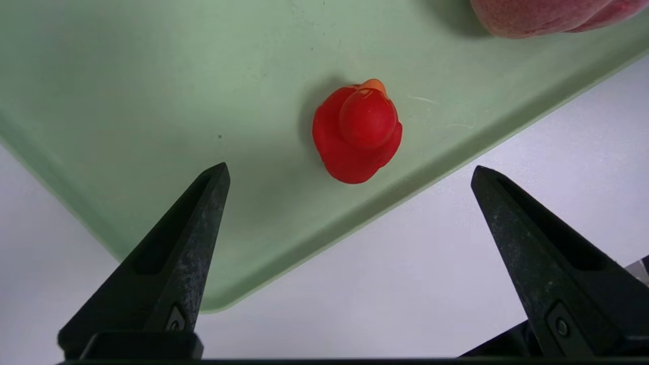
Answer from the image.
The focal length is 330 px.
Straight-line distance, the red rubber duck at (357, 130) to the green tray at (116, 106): 13 centimeters.
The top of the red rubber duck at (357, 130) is 4 centimeters above the table.
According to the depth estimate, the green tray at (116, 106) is 17 centimeters from the camera.
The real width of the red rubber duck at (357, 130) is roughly 4 centimeters.
